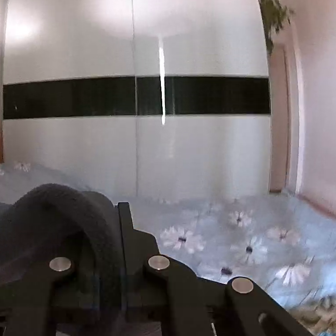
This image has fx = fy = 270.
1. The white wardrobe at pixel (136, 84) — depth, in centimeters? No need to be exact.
Roughly 184 cm.
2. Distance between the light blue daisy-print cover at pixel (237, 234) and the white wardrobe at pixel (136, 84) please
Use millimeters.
Roughly 1230 mm.
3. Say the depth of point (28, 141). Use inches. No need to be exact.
Roughly 73 in.
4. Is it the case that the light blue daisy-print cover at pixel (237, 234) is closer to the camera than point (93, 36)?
Yep.
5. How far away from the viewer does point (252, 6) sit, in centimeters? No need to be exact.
Roughly 178 cm.
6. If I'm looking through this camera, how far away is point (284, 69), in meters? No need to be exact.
Roughly 3.30 m.
